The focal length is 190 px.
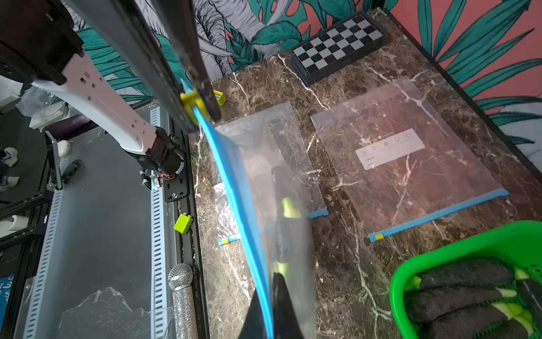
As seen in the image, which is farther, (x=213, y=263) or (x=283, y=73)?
(x=283, y=73)

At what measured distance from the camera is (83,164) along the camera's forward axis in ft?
2.146

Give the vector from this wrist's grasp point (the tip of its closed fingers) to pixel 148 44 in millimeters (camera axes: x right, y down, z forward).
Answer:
(-43, -93, -29)

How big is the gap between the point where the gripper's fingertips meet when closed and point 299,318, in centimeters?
29.3

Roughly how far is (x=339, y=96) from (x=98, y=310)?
80.4cm

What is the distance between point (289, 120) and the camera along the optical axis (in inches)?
20.96

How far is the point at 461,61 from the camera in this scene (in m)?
0.456

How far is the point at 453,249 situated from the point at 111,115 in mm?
607

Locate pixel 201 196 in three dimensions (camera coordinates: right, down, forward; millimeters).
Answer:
(-182, 57, 514)

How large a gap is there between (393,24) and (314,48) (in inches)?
9.78

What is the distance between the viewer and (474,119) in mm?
424

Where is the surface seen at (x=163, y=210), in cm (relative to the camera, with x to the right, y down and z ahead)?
(-28.7, 9.3, 52.0)

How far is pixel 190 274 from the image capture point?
1.397 ft

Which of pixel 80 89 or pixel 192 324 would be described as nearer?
pixel 80 89

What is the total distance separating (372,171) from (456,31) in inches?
14.48

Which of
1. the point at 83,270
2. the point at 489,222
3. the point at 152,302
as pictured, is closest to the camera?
the point at 489,222

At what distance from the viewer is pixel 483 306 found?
301mm

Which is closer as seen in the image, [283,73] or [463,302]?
[463,302]

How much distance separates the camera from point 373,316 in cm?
34.7

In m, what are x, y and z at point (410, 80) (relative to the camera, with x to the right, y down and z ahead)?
(0.366, -0.225, 0.490)

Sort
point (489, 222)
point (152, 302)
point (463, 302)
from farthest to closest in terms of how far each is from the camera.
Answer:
point (152, 302) → point (489, 222) → point (463, 302)

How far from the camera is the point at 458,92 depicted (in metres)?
0.467

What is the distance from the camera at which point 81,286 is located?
498 mm

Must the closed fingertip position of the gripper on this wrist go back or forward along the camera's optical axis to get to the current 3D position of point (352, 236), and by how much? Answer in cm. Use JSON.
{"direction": "forward", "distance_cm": 30.5}

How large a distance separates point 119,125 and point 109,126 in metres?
0.016

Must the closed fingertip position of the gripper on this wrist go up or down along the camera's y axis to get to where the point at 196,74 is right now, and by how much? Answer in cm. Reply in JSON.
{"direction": "up", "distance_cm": 8.9}

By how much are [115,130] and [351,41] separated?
0.621 m
